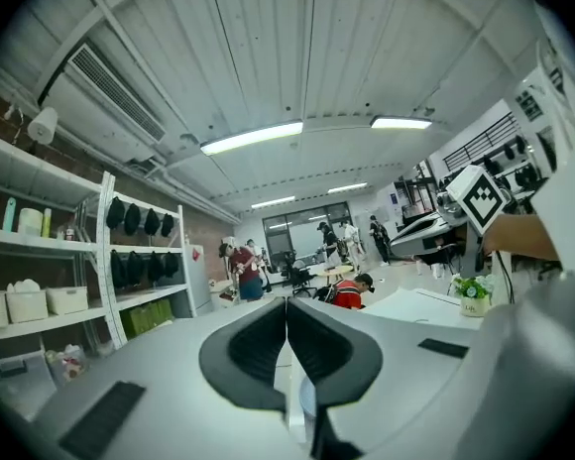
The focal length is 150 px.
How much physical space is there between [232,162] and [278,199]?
1.846 meters

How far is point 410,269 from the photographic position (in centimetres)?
320.6

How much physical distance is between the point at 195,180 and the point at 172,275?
2273mm

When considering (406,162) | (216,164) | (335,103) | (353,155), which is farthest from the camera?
(406,162)

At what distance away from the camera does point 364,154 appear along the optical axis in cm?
310.0

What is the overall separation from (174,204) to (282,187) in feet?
8.414

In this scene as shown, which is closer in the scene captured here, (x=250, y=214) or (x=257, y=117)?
(x=257, y=117)

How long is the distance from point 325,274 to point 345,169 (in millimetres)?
2950

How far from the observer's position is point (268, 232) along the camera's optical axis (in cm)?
498.6

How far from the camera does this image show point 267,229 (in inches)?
196.70

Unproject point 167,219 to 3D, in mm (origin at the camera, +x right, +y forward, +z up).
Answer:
(-1306, 1374, 101)

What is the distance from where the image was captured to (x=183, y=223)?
2699mm

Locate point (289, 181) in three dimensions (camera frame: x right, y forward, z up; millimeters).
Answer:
(69, 3903, 1288)

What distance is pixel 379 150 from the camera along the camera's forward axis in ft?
9.748

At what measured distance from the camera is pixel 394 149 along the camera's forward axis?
295.2 centimetres

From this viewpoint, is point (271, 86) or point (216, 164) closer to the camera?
point (271, 86)

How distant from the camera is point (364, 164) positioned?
3.623m

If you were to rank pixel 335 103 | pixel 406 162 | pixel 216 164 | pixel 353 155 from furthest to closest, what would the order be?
1. pixel 406 162
2. pixel 353 155
3. pixel 216 164
4. pixel 335 103

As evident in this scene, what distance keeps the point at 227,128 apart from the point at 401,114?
2.860 metres

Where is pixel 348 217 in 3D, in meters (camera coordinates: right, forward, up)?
(2.128, 5.040, 0.422)

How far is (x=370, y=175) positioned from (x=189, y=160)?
4563 mm

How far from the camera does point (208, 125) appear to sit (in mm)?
1588

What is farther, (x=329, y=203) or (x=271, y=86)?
(x=329, y=203)
